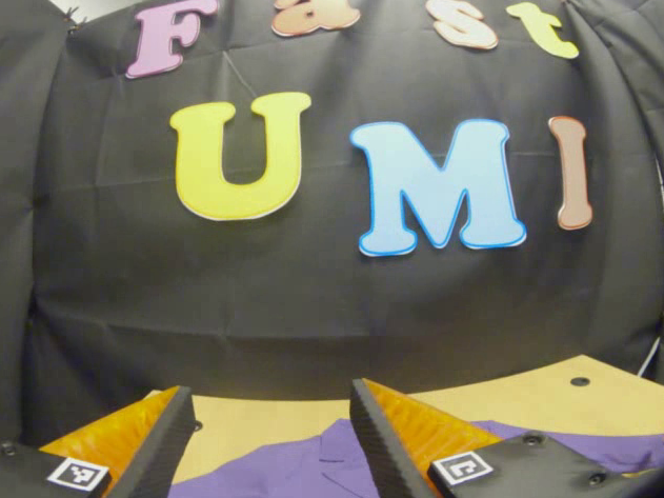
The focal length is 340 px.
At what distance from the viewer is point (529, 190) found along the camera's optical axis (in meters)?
0.716

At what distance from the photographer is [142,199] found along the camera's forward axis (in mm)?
708

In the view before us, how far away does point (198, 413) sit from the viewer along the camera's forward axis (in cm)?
61.2

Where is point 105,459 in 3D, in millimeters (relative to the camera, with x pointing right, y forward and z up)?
(-63, 65, -75)

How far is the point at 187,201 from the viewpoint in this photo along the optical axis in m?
0.710

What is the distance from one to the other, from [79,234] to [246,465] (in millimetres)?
746

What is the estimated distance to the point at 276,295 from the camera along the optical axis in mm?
713

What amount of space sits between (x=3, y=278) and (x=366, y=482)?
105.5 centimetres

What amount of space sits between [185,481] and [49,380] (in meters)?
0.700

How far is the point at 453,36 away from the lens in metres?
0.744

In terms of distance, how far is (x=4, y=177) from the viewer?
1.998ft

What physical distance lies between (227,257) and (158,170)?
11.99 inches

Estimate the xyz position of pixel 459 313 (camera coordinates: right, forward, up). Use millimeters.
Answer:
(295, 720, -165)

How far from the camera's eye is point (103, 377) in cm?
70.0

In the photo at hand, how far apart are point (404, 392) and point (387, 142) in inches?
25.57

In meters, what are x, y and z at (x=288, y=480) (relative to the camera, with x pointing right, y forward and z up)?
(-0.042, 0.394, -0.398)

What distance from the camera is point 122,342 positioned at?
70.0 centimetres

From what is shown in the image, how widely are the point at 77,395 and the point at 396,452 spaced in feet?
3.471
